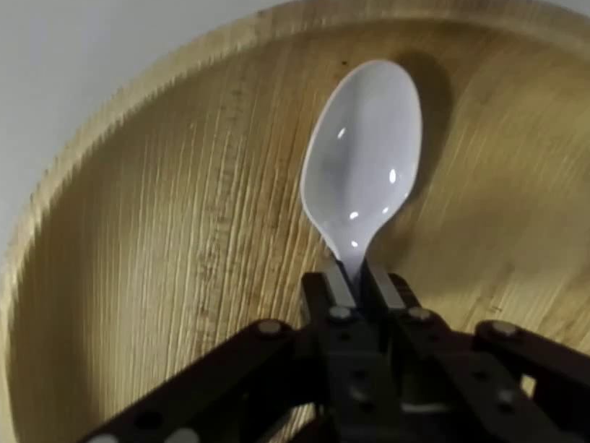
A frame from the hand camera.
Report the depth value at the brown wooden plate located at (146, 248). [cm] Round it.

17 cm

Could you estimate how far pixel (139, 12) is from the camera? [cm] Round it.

15 cm

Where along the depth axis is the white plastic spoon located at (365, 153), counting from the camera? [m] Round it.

0.16 m

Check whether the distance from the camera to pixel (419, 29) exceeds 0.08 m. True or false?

true

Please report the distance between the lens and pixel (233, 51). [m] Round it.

0.13 m

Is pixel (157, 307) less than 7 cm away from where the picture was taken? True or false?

false

